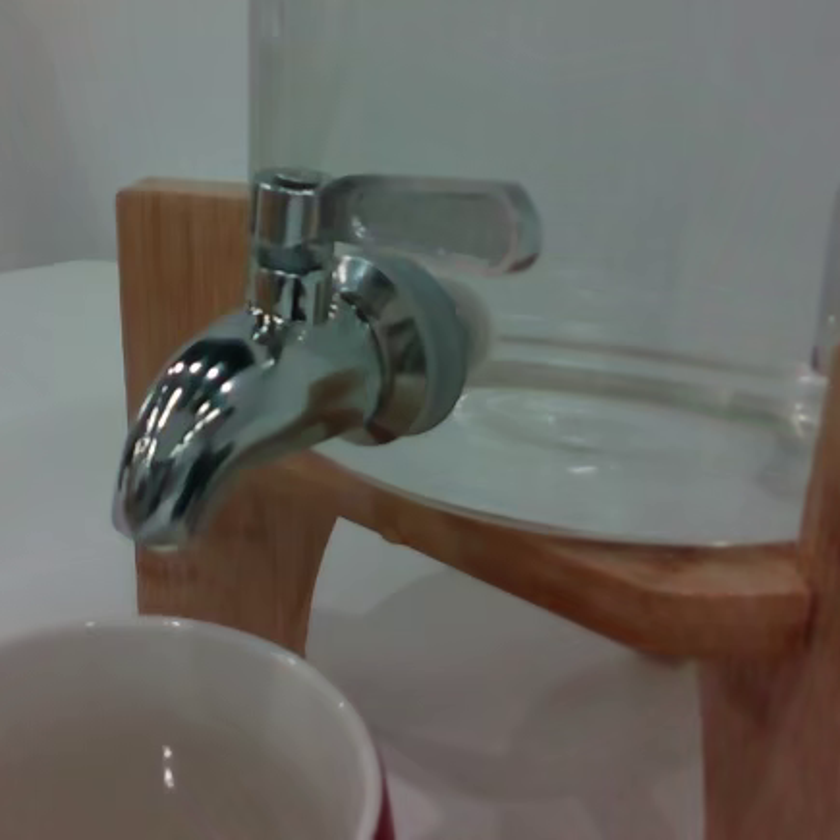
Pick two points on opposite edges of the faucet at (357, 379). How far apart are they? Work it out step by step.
Physical size ≈ 4.2 cm
Endpoints: (228, 315), (439, 420)
Size in the image = sqrt((439 - 228)^2 + (420 - 315)^2) = 236 px
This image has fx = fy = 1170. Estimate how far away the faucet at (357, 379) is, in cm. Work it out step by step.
Depth = focal length * physical size / size in the image = 1170 * 4.2 / 236 = 20.8 cm
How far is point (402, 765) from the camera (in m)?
0.31
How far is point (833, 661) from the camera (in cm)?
19.0
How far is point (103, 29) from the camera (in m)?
0.68
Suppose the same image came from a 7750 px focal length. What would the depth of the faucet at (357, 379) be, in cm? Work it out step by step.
Depth = focal length * physical size / size in the image = 7750 * 4.2 / 236 = 137.9 cm
